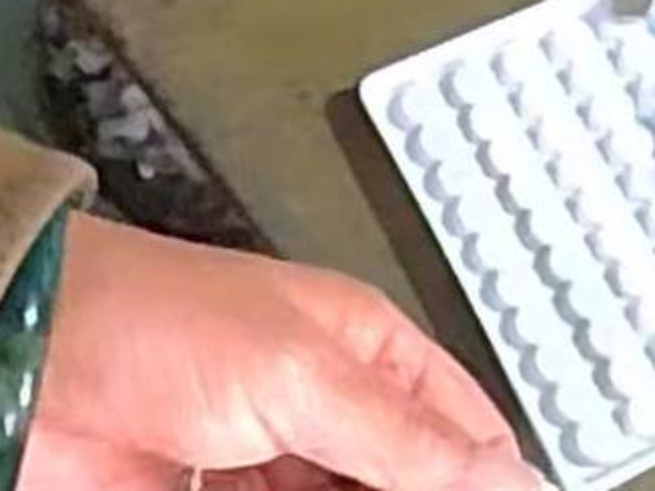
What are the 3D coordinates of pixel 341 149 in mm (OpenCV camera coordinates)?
(4, -27, 407)

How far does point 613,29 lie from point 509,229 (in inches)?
2.67

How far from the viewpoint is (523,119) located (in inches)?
15.70

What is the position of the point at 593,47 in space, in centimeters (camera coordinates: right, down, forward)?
(7.5, -5.6, 40.5)

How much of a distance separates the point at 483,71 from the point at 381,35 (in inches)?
1.27

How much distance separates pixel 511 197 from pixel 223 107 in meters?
0.084

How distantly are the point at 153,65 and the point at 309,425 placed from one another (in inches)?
6.17

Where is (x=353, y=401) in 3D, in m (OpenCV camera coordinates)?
(0.005, 0.031, 0.292)

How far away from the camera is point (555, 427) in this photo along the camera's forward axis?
37.1 cm

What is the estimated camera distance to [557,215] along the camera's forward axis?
0.388 meters

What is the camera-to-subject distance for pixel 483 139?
396 millimetres

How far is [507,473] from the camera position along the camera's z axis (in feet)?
0.989

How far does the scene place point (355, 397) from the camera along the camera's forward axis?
0.959 feet

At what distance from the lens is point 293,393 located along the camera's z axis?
11.32 inches

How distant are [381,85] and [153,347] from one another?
0.138m

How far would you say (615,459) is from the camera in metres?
0.367

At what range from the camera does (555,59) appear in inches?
15.96

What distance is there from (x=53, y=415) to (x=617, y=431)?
0.488 ft
